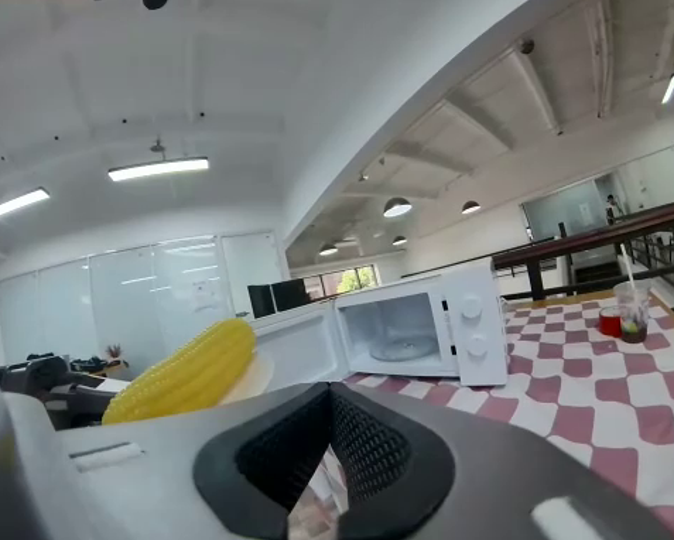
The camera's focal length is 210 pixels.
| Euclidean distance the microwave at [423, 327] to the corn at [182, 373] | 73 centimeters |
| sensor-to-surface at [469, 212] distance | 516 centimeters |
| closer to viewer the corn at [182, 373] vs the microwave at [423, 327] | the corn |
